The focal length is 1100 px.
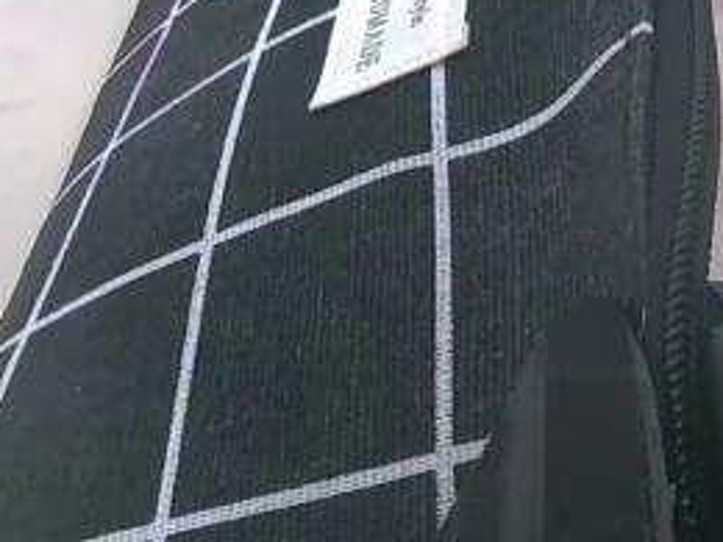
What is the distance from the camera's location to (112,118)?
0.720 feet

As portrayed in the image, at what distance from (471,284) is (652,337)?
35mm

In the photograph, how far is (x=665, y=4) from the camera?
0.422 feet

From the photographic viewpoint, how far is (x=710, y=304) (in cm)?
8.5

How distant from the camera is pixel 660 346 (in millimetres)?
89

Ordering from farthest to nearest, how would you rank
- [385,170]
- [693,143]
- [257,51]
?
[257,51], [385,170], [693,143]

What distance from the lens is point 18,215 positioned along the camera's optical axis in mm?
215

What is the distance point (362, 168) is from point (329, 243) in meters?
0.013

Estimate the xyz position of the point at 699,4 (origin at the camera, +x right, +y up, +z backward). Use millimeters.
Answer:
(40, 32, -127)

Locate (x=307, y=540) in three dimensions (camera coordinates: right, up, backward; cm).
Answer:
(-0.5, -2.9, -11.9)

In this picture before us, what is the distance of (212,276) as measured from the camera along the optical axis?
0.160 metres

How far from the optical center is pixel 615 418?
6.8 centimetres

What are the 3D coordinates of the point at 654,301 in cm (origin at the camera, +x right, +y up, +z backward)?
(2.6, -0.3, -9.5)

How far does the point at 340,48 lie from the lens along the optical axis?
181mm

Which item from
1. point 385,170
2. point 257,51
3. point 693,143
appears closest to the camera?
point 693,143

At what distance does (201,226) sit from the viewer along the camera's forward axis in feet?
0.562

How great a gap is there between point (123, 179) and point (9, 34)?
0.262 ft

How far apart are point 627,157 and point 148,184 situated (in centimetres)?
9.9

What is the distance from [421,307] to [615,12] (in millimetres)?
44

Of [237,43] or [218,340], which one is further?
[237,43]

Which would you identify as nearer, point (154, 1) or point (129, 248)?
point (129, 248)

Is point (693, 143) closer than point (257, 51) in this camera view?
Yes

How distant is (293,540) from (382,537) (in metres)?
0.012
